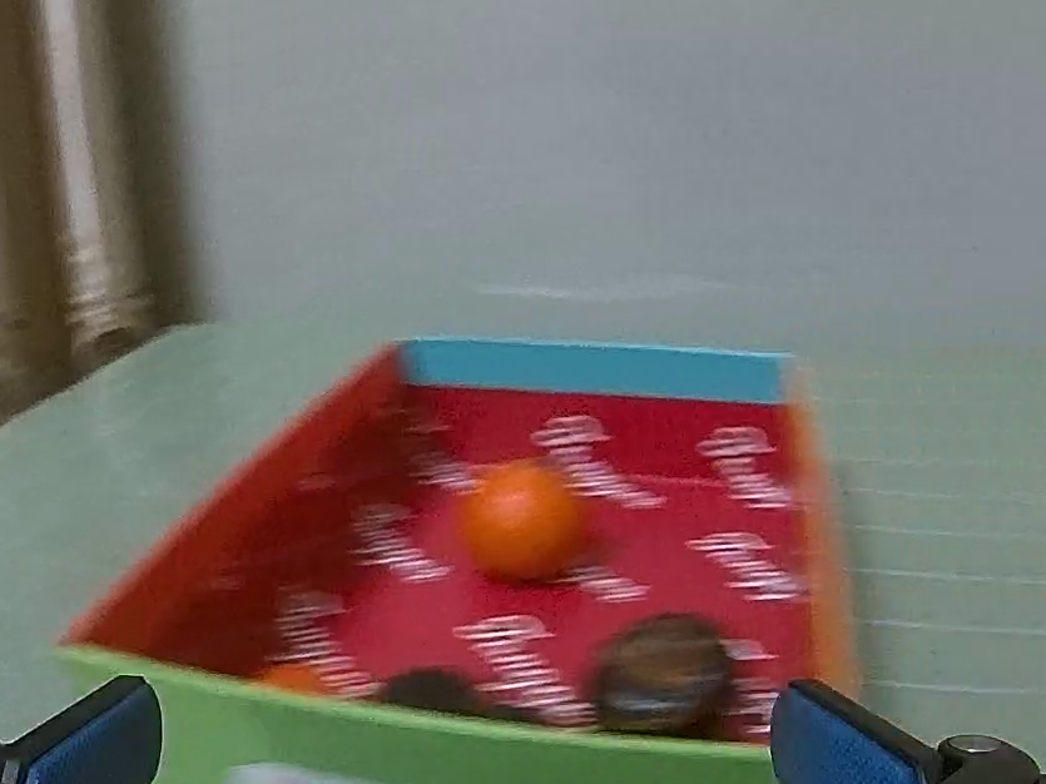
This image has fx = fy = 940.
Query: Considering the location of the box located at x=327, y=554, what displacement along the camera's left/right, up/down and forward/back would the small orange located at x=521, y=520 need to reach it? I need it in mm. A rough figure will do.
Result: 67 mm left / 14 mm down / 29 mm forward
Query: Looking at this image, is the small orange located at x=521, y=520 narrow enough for a gripper whose fingers open to 64 mm?
Result: yes
